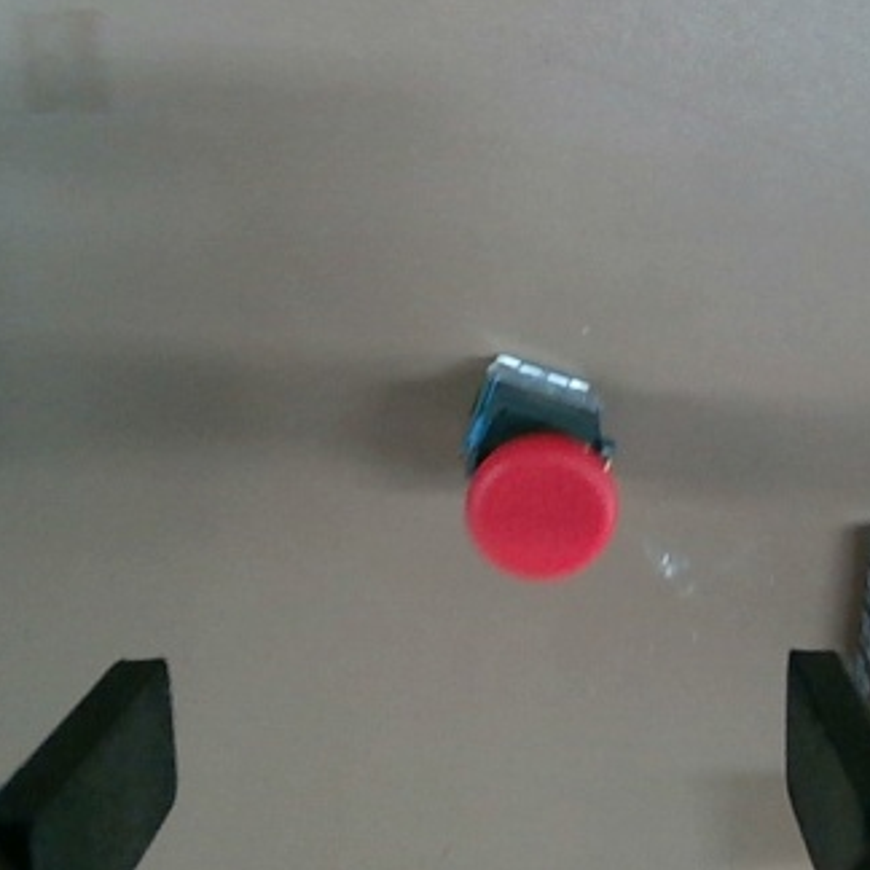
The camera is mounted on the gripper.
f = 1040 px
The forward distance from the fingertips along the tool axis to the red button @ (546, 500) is 0.094 m.
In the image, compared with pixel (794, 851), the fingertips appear higher.
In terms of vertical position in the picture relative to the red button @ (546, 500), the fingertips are further down.
